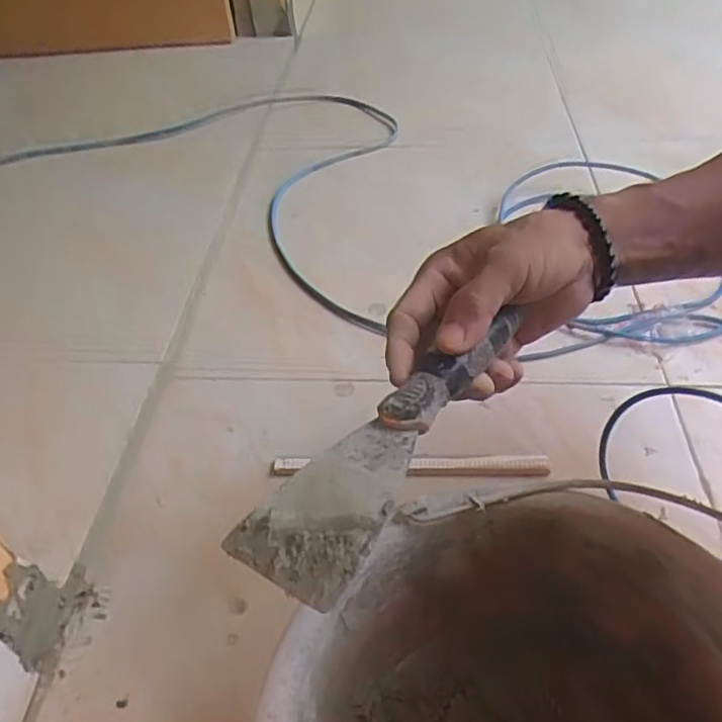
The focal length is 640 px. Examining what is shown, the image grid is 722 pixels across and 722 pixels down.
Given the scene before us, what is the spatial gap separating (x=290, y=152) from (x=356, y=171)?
0.393ft

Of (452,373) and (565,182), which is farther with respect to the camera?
(565,182)

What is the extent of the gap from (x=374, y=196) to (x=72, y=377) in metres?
0.531

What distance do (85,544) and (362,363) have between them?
303 mm

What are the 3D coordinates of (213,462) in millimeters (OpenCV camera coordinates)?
(-133, 92, 584)

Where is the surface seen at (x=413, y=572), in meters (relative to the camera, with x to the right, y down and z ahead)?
(0.030, 0.121, 0.370)

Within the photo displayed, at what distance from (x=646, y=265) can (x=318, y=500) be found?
0.775 feet

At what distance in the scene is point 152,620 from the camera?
48.5 cm

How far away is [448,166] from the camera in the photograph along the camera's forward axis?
1068 mm

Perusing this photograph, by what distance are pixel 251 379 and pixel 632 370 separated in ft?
1.237

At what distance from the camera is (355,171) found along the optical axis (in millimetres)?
951

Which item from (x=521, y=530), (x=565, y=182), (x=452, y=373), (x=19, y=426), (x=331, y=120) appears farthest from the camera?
(x=331, y=120)

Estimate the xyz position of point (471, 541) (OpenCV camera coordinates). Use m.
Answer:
(0.064, 0.105, 0.374)

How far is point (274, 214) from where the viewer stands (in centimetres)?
88.2

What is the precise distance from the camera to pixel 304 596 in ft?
0.861

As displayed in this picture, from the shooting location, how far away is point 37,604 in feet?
1.499

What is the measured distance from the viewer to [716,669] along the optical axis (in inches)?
13.10

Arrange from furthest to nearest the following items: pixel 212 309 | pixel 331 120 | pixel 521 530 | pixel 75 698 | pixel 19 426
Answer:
1. pixel 331 120
2. pixel 212 309
3. pixel 19 426
4. pixel 75 698
5. pixel 521 530

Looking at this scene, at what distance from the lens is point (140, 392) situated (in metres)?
0.626

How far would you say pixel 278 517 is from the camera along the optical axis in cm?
29.9

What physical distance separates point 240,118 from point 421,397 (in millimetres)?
853

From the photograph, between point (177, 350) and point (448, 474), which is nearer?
point (448, 474)
